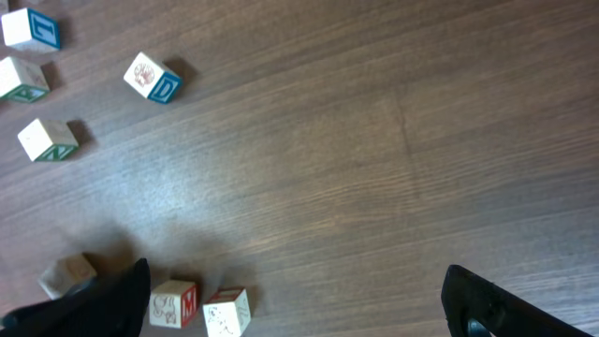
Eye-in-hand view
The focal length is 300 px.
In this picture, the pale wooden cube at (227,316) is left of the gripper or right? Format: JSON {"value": "left"}
